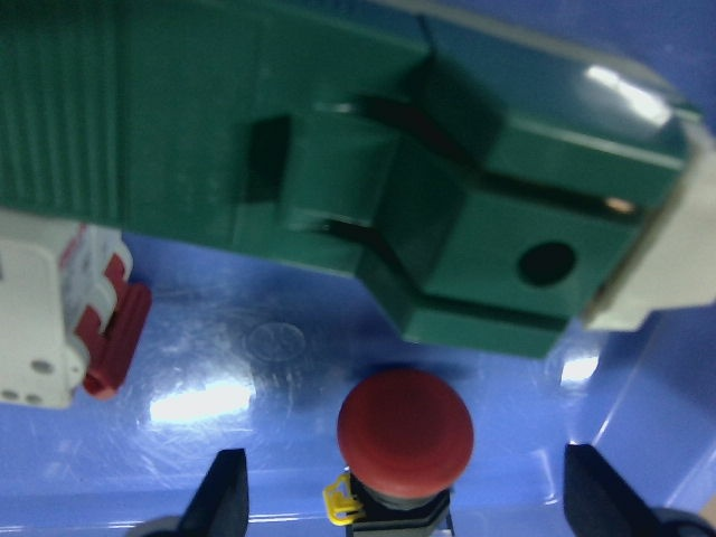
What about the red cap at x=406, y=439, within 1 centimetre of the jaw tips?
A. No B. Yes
A. No
